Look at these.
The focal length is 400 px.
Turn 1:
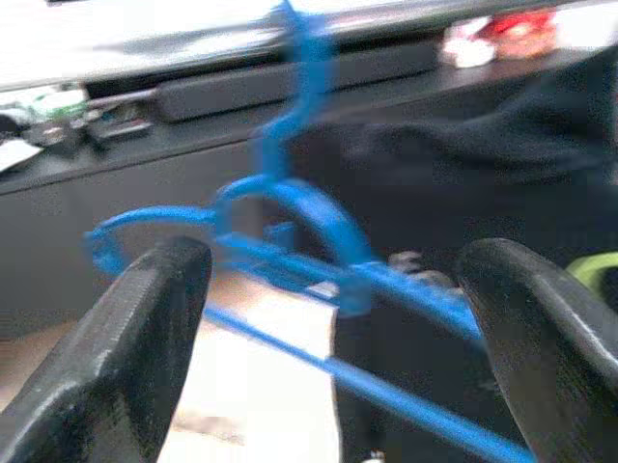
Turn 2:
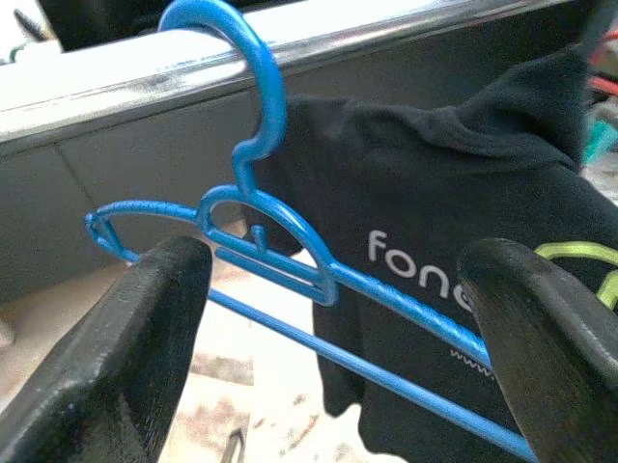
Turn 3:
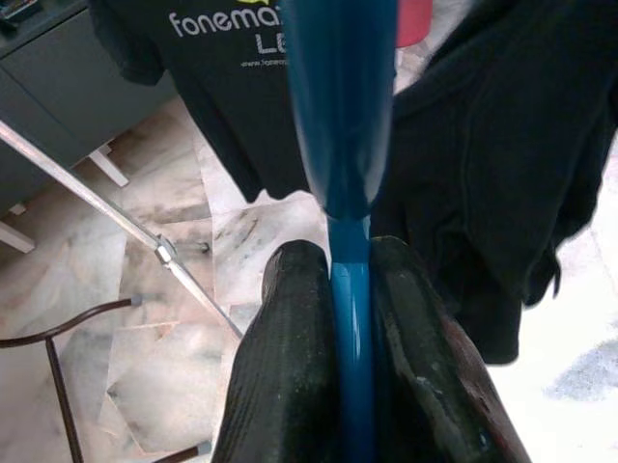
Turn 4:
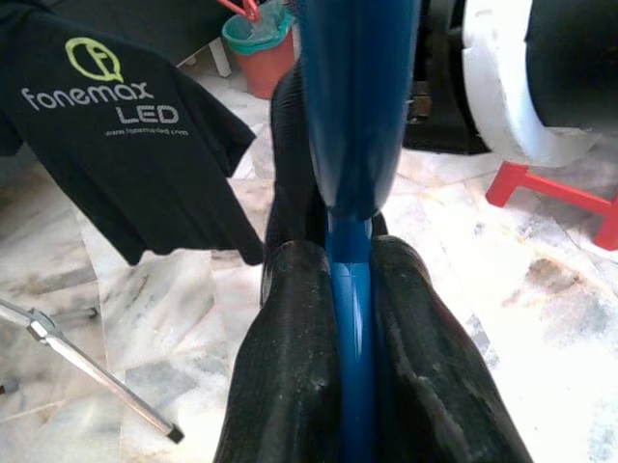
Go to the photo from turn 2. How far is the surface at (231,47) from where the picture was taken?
5.0 in
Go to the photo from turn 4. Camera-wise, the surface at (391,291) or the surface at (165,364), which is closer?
The surface at (391,291)
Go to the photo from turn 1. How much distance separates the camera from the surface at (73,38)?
5.4 in
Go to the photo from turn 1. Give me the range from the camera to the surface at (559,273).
2.9 in
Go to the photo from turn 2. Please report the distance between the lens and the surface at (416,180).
9.9 in
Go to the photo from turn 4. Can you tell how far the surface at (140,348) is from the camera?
39.8 in
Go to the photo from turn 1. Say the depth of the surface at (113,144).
34.4 in
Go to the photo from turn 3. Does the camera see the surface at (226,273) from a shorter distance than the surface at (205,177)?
Yes
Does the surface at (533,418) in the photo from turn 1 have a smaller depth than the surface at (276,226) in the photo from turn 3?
Yes
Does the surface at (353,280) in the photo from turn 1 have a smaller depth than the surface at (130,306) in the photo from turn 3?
Yes
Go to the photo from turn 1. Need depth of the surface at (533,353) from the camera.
2.8 in
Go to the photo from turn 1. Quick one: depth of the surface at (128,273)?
2.8 in
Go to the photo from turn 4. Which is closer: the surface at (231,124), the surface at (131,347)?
The surface at (231,124)
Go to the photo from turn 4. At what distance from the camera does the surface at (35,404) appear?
37.9 in
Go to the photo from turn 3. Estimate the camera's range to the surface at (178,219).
49.8 in
